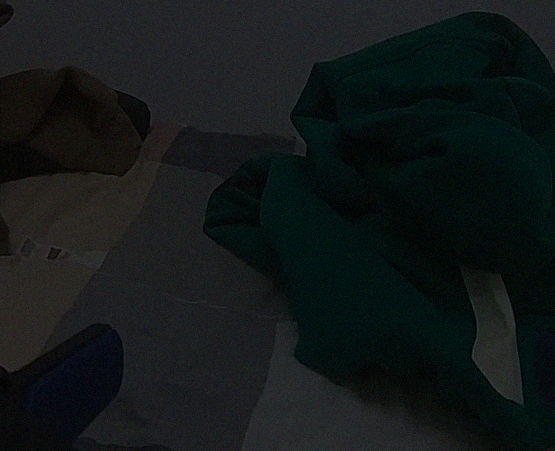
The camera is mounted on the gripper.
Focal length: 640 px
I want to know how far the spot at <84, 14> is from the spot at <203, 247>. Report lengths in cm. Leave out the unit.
136.4
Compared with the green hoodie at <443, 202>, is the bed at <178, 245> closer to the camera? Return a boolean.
false
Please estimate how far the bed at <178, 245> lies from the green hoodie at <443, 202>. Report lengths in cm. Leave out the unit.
30.9
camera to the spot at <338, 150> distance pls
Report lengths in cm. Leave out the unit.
53.7
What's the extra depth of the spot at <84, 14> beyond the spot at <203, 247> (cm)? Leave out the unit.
109.8
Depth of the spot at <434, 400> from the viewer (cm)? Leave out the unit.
44.1
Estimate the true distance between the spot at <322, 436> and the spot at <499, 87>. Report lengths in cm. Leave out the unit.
28.7
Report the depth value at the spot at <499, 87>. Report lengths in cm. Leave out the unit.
45.8
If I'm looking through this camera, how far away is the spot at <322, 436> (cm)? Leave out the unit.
40.5
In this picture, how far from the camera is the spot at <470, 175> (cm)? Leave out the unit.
42.1
